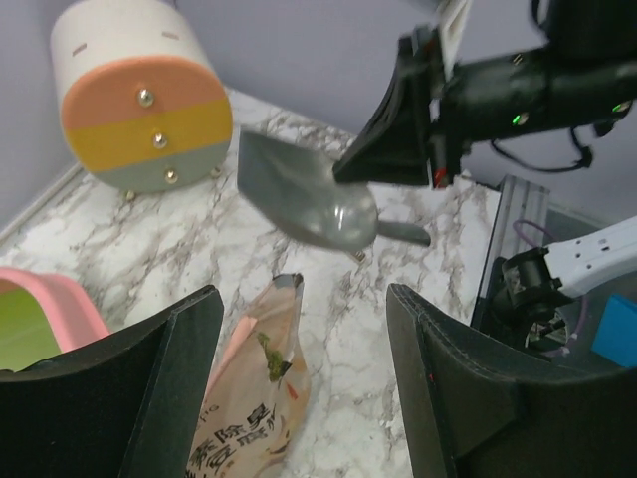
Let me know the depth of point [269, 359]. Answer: Approximately 320 millimeters.
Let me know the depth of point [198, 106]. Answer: Approximately 560 millimeters.
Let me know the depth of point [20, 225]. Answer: Approximately 626 millimeters.
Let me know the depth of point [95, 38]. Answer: Approximately 495 millimeters.
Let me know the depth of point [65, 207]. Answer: Approximately 648 millimeters.
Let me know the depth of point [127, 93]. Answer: Approximately 499 millimeters.
